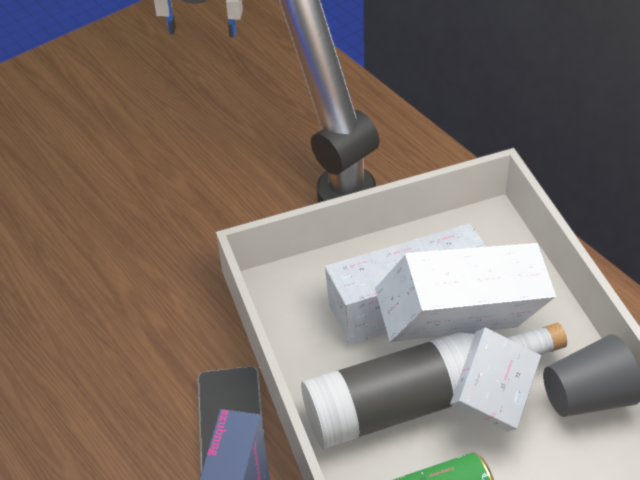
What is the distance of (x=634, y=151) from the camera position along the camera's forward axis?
169.5 centimetres

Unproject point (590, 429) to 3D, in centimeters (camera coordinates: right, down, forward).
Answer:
(29.9, 20.9, 120.8)

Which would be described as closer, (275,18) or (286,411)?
(286,411)

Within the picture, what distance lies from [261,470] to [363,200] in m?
0.417

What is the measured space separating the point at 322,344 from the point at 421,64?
0.920 metres

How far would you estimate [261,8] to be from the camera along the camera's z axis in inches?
69.27

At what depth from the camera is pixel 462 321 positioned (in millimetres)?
1199

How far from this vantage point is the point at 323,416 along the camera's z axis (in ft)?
3.783

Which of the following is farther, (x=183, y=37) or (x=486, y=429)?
(x=183, y=37)

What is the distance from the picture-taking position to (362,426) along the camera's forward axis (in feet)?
3.833

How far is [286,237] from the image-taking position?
136.7cm

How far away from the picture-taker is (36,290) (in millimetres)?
1378

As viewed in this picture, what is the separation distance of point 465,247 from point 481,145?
77.0 cm

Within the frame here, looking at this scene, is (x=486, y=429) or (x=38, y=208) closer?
(x=486, y=429)

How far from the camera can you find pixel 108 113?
160.1 cm

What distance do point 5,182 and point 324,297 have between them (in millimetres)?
493

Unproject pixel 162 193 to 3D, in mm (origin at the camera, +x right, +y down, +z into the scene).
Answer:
(-214, -63, 1485)
